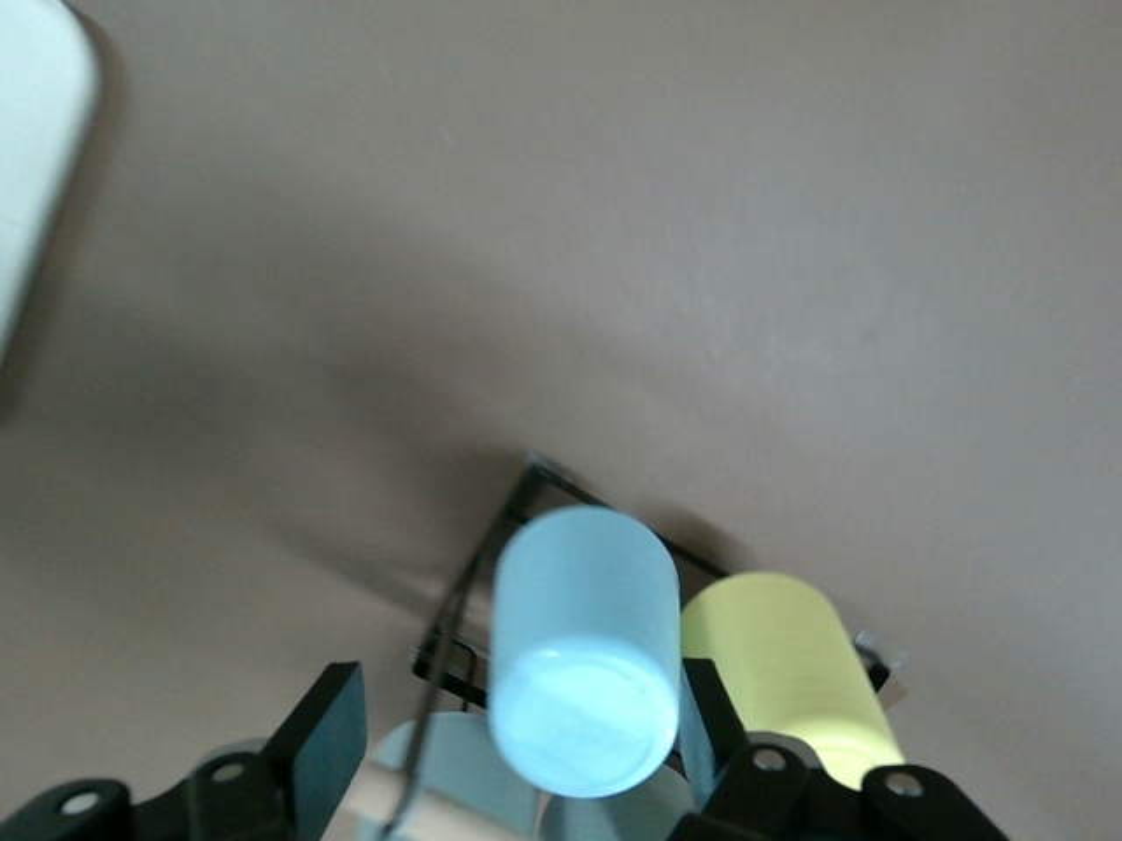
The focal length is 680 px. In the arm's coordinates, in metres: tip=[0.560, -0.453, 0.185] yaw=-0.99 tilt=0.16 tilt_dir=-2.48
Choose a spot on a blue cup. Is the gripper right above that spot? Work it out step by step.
Blue cup: at (584, 650)
Going straight down, the gripper lands at: (536, 515)
Error right in the picture ≈ 0.017 m
Error up in the picture ≈ -0.015 m
Picture right, in the arm's axes = (cos(yaw), sin(yaw)) = (cos(-0.99), sin(-0.99)) = (0.549, -0.836)
Picture up, in the arm's axes = (-sin(yaw), cos(yaw)) = (0.836, 0.549)
Move = error right × picture right + error up × picture up = 0.017 × (0.549, -0.836) + (-0.015) × (0.836, 0.549) = (-0.003, -0.022) m
Goal = tip + move = (0.560, -0.453) + (-0.003, -0.022) = (0.557, -0.475) m
Distance to move = √((-0.003)² + (-0.022)²) = 0.022 m
Lined up (within 0.02 m)? 0.022 ≥ 0.02, so no
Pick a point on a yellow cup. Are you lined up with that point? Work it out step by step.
Yellow cup: at (781, 657)
Going straight down, the gripper lands at: (536, 515)
Error right in the picture ≈ 0.087 m
Error up in the picture ≈ -0.039 m
Picture right, in the arm's axes = (cos(yaw), sin(yaw)) = (cos(-0.99), sin(-0.99)) = (0.549, -0.836)
Picture up, in the arm's axes = (-sin(yaw), cos(yaw)) = (0.836, 0.549)
Move = error right × picture right + error up × picture up = 0.087 × (0.549, -0.836) + (-0.039) × (0.836, 0.549) = (0.015, -0.094) m
Goal = tip + move = (0.560, -0.453) + (0.015, -0.094) = (0.575, -0.547) m
Distance to move = √(0.015² + (-0.094)²) = 0.095 m
Lined up (within 0.02 m)? 0.095 ≥ 0.02, so no
